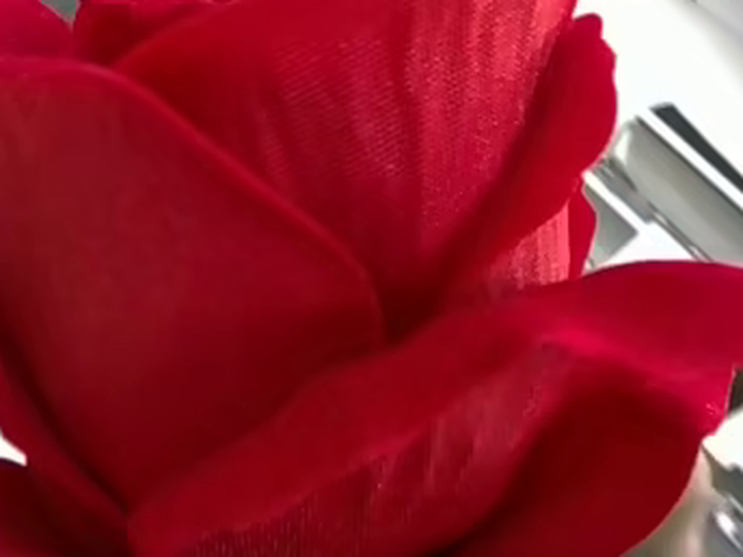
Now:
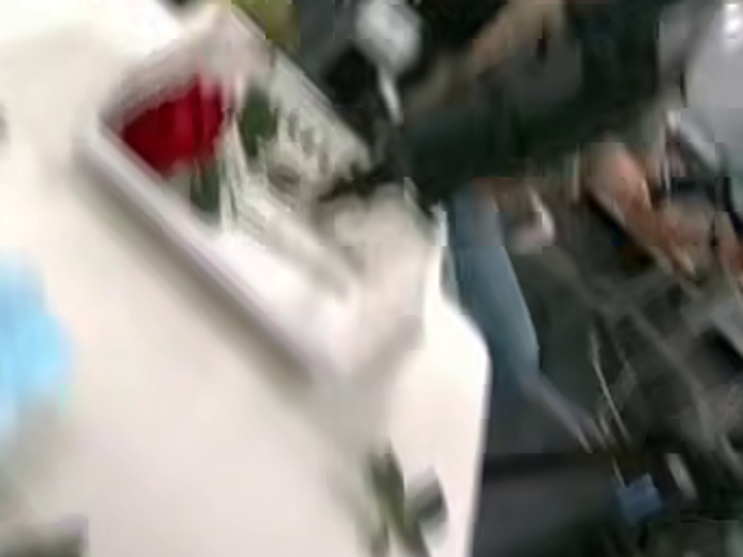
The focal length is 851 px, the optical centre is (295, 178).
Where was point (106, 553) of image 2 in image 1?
out of view
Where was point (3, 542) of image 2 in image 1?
out of view
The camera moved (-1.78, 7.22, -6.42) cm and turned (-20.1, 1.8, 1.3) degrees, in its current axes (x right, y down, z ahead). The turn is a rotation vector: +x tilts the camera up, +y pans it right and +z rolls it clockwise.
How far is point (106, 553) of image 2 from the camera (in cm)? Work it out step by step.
In image 1: out of view, so can't triangulate
Depth by eye ≈ 52.0 cm
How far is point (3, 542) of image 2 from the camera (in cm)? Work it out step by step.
In image 1: out of view, so can't triangulate
Depth by eye ≈ 47.7 cm
